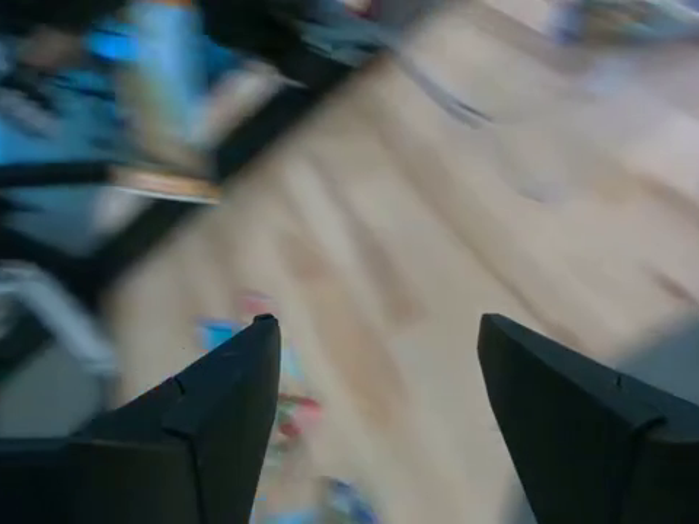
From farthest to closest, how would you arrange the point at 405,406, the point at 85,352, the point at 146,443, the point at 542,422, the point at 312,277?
the point at 85,352 → the point at 312,277 → the point at 405,406 → the point at 542,422 → the point at 146,443

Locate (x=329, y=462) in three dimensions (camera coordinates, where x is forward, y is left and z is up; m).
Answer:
(0.341, 0.014, -0.144)

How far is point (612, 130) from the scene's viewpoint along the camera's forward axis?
0.343 m

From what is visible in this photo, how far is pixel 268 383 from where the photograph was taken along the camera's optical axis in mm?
93

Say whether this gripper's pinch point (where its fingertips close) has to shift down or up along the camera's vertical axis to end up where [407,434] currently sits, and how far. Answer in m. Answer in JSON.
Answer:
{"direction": "down", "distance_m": 0.099}

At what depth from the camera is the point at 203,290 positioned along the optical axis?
49.6 cm

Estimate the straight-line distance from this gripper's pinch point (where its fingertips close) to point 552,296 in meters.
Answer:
0.239

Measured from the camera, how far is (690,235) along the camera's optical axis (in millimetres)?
288

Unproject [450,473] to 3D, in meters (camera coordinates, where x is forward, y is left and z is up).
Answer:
(0.298, -0.063, -0.133)

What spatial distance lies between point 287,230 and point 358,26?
23.5cm

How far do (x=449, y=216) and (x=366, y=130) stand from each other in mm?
148

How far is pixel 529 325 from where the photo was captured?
31.3 cm

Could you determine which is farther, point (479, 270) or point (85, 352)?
point (85, 352)

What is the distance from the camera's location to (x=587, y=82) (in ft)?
1.216

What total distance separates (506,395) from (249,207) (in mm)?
455

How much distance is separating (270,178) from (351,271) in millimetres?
175

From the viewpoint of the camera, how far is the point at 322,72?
1.671 feet

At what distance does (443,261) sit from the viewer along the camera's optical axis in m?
0.366

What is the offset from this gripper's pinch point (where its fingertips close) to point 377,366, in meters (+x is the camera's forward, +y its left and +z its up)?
(0.246, -0.012, -0.060)

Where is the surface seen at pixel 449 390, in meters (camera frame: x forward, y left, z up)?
(0.321, -0.067, -0.087)

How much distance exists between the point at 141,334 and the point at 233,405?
490 millimetres

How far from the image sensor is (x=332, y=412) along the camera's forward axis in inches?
14.07

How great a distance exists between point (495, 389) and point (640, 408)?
35mm

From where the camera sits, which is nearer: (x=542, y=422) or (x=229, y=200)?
(x=542, y=422)

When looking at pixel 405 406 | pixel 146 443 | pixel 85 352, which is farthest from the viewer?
pixel 85 352

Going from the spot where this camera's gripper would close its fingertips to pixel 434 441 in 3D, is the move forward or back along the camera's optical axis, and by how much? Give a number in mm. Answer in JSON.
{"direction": "forward", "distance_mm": 202}

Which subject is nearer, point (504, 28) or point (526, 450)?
point (526, 450)
